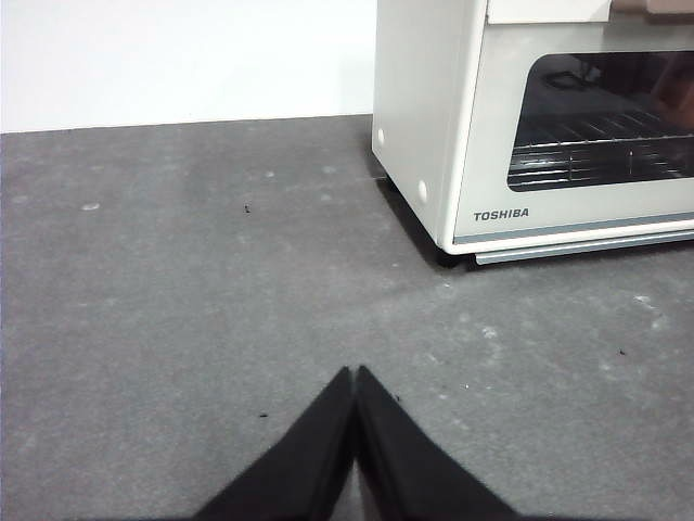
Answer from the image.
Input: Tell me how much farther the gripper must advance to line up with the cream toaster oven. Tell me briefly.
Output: Roughly 21.5 cm ahead of the tips.
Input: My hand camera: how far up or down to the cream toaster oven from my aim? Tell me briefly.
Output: 3.4 cm up in the tool frame.
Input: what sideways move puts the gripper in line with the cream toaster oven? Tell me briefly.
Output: 9.2 cm right, more or less.
